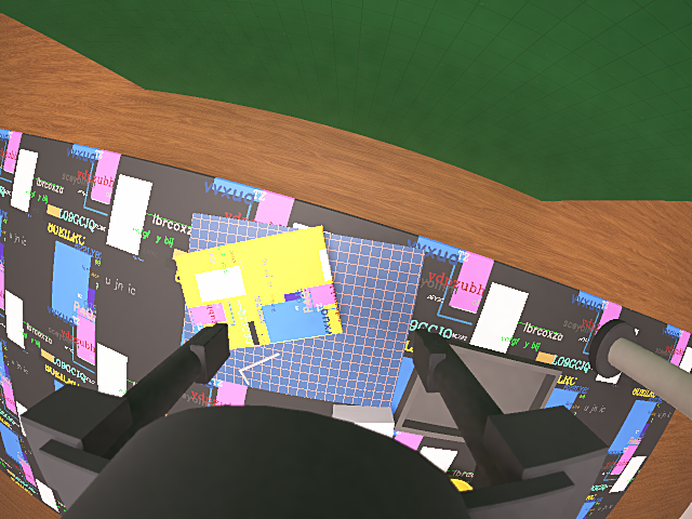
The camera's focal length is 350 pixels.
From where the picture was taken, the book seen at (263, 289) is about 37.8 cm away.
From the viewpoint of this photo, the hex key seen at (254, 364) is 40.5 cm away.
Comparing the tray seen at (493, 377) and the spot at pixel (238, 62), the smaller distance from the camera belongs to the tray seen at (493, 377).
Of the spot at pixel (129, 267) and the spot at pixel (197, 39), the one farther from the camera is the spot at pixel (197, 39).
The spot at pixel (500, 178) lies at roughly 120.6 cm from the camera.
